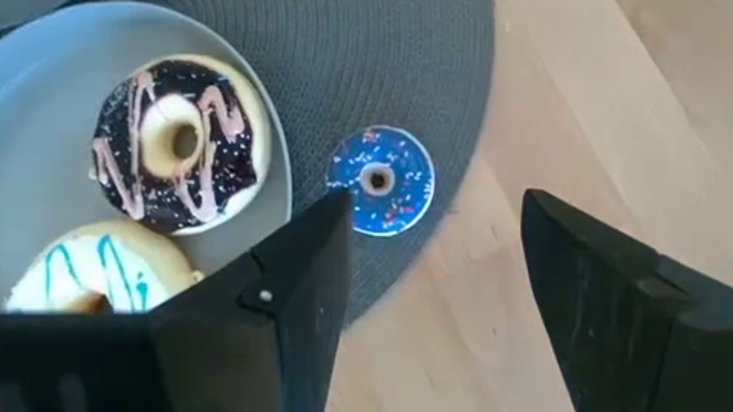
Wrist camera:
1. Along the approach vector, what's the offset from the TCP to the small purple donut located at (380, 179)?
4.3 in
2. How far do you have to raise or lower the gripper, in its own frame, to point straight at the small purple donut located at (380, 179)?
1.7 in down
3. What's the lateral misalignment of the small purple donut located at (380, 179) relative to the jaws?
0.7 in to the left
